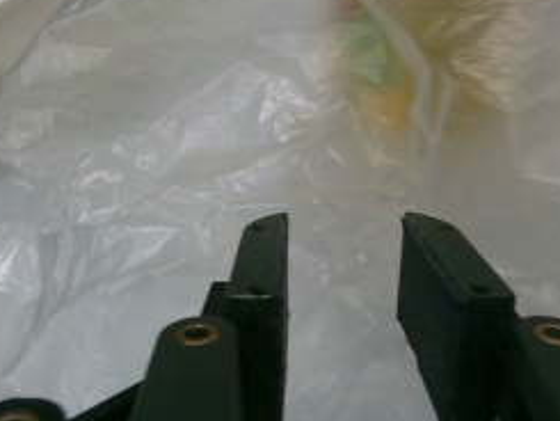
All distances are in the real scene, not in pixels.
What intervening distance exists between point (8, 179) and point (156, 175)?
2.92 inches

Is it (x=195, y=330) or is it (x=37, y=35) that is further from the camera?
(x=37, y=35)

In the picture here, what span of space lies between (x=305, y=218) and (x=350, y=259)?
28 mm

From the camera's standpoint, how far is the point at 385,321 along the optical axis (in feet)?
0.569

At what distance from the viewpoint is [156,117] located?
24.1 centimetres

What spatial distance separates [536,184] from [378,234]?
0.072 metres

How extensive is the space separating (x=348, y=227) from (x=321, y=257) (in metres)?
0.019

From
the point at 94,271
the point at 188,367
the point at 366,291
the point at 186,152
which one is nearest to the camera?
the point at 188,367

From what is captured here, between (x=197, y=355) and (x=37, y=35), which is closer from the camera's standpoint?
(x=197, y=355)

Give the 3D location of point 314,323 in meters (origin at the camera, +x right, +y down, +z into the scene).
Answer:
(0.012, 0.041, 0.177)

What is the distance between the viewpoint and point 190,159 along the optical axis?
23.1cm

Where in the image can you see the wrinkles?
(437, 17)

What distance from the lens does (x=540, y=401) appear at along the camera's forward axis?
59 mm

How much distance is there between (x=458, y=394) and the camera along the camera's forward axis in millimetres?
75

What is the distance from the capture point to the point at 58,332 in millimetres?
189

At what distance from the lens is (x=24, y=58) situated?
0.210 m

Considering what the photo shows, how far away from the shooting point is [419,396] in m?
0.157

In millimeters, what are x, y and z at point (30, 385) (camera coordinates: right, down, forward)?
(-87, 62, 177)
